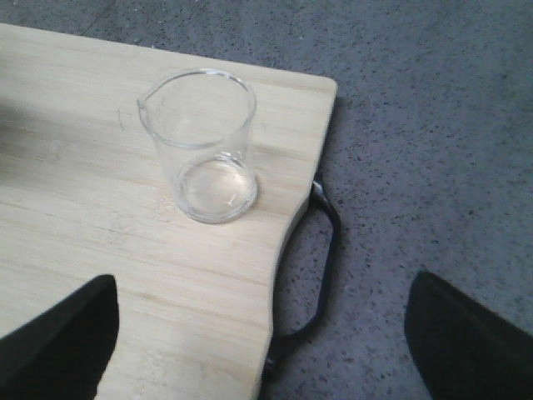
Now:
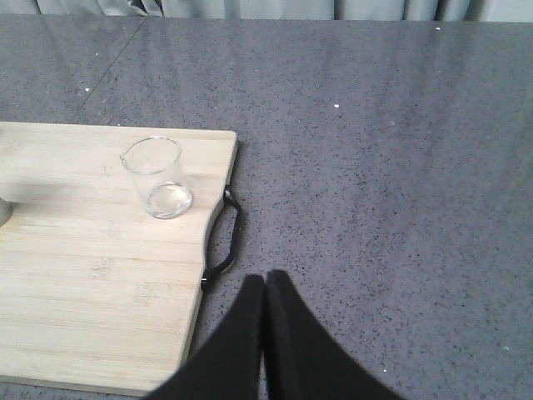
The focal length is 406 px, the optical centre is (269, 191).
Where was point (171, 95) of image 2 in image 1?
[234, 11]
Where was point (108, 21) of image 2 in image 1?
out of view
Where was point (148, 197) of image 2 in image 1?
[182, 180]
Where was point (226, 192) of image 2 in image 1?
[315, 186]
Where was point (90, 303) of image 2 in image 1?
hidden
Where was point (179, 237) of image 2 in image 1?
[229, 264]
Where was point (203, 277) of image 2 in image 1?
[268, 358]
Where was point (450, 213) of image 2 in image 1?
out of view
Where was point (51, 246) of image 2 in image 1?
[8, 244]
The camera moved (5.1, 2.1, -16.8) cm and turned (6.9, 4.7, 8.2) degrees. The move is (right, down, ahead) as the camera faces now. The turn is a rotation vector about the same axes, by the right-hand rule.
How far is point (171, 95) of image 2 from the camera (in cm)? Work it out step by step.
In image 1: (234, 11)
Lens distortion: small
With the camera's turn undone = (234, 11) rotated by (-6.9, -4.7, -8.2) degrees = (181, 74)
Disparity in y = 74 − 95 = -21 px
Pixels from centre = 74 − 191 = -117 px
Depth = (focal length × move down − pixels from centre × move ahead) ÷ disparity = (406 × 2.1 − (-117) × (-16.8)) ÷ (-21) = (852.6 − 1965.6) ÷ (-21) = -1113 ÷ (-21) = 53.0 cm
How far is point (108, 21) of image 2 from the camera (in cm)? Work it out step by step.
In image 1: out of view, so can't triangulate
Estimated depth ≈ 70.0 cm
